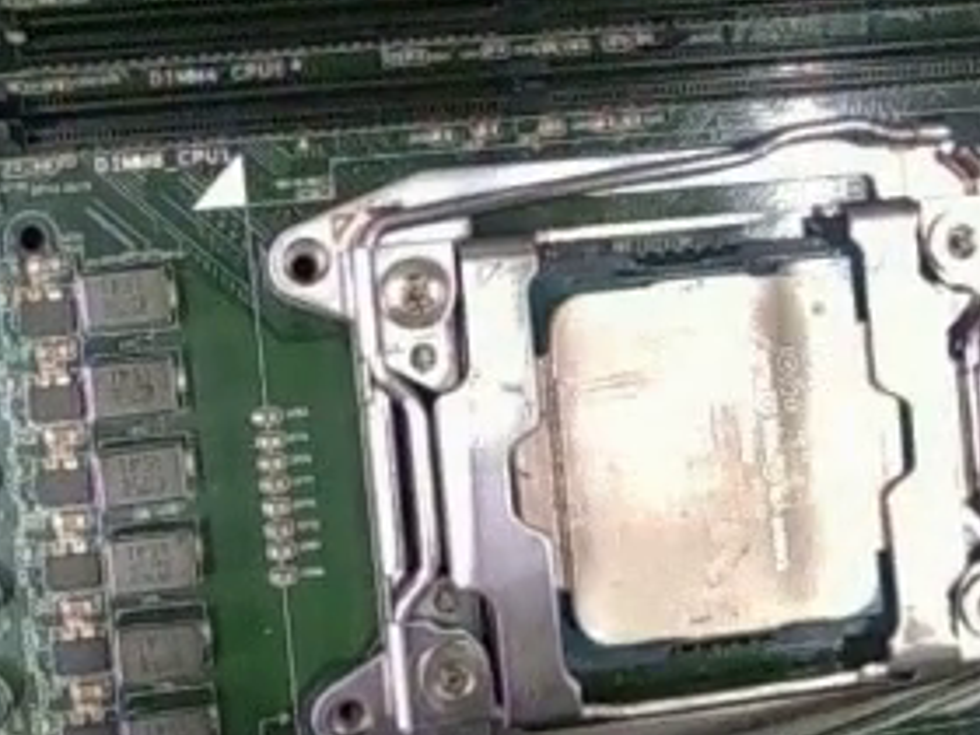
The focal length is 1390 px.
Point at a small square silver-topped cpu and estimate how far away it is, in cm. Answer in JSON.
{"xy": [726, 439], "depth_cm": 17.0}
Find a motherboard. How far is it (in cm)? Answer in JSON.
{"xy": [166, 313], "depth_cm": 16.3}
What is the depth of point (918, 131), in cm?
17.7
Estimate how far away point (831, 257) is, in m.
0.175
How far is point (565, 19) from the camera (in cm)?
17.3
